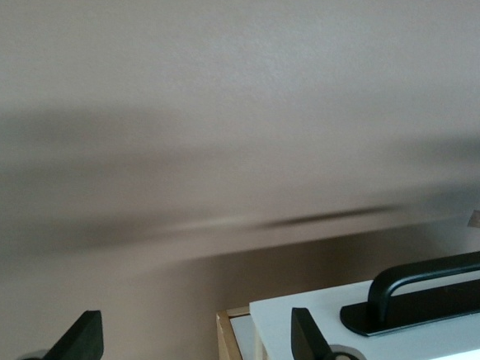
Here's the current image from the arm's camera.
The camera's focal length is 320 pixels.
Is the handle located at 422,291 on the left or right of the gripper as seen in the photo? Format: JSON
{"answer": "right"}
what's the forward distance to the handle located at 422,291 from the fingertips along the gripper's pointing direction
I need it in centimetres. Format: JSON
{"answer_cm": 7.1}
